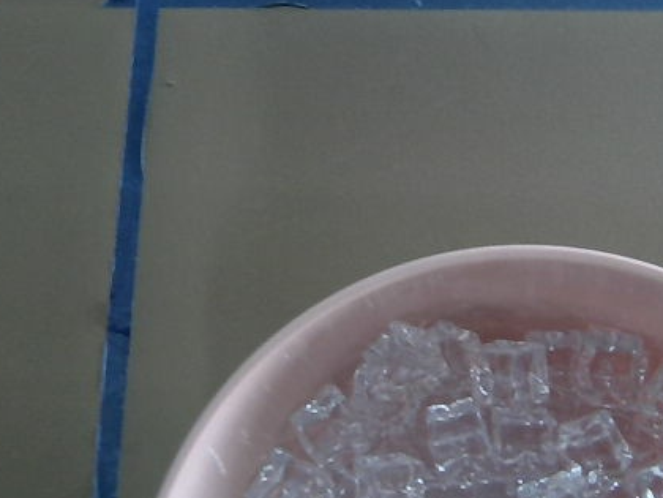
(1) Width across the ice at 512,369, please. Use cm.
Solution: 2.4
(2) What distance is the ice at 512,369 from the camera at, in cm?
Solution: 23.6
